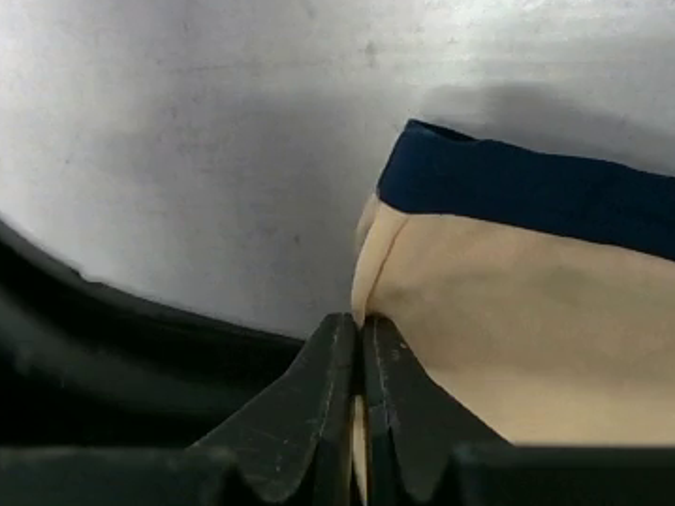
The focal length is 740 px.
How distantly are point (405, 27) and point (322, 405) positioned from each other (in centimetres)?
8.9

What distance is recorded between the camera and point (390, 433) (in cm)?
8.7

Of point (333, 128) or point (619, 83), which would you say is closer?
point (619, 83)

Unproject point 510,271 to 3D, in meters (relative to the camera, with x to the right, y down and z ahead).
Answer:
(0.038, 0.004, 0.163)

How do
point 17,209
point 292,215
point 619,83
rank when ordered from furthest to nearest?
1. point 17,209
2. point 292,215
3. point 619,83

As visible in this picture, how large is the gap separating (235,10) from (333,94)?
0.030 metres

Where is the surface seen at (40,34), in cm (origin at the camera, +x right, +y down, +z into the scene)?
(-7.9, -5.8, 19.7)

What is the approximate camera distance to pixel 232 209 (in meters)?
0.195

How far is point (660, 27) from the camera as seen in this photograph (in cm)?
13.2

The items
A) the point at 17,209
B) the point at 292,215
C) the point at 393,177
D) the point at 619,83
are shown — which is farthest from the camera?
the point at 17,209

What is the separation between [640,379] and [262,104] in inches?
4.23

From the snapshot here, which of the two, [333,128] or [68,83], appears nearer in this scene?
[333,128]

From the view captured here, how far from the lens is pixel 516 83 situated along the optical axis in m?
0.149

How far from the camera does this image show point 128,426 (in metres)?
0.133

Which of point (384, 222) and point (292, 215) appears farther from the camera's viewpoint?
point (292, 215)

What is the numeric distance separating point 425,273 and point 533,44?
0.180 ft

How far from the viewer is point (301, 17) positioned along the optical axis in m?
0.162

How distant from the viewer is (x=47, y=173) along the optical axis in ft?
0.718

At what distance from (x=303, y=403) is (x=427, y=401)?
0.63 inches

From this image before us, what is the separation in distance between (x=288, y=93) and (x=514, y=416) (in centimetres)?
9.5

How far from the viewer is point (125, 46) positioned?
0.612ft

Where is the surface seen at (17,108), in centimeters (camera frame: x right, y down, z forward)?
(-9.1, -4.1, 21.2)

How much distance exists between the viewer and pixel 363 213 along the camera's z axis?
177 millimetres
